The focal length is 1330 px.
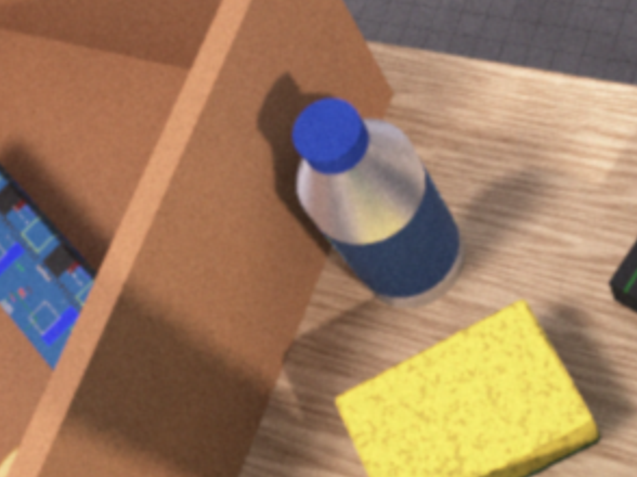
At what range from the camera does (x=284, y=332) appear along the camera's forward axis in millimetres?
675

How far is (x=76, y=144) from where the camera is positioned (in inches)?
30.60

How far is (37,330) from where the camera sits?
2.254 feet

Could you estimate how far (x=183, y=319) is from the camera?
58.0 centimetres

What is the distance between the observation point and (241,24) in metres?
0.564

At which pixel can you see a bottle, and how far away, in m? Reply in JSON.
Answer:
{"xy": [378, 204], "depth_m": 0.579}
